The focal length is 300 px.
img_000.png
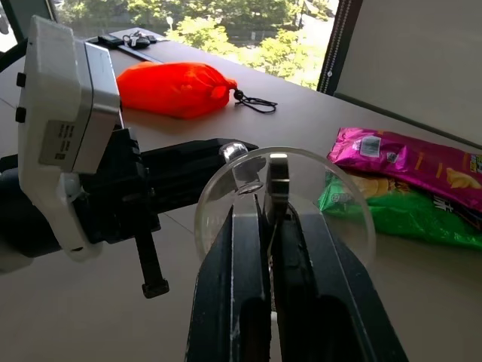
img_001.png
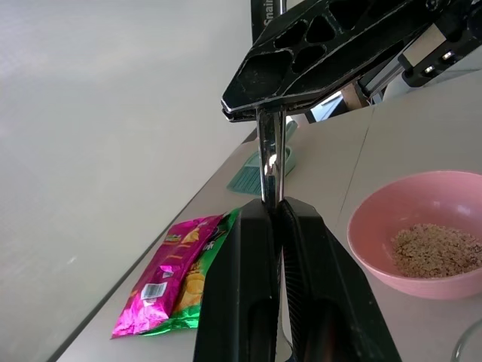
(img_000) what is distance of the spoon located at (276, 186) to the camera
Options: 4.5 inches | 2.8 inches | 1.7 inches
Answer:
2.8 inches
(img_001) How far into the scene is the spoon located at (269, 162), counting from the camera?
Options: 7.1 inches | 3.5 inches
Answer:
3.5 inches
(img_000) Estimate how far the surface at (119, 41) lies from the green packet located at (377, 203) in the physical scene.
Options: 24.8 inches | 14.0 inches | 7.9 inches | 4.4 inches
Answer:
24.8 inches
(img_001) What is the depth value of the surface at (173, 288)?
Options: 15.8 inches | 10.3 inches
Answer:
15.8 inches
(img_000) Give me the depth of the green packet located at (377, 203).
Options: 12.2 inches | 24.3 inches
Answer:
12.2 inches
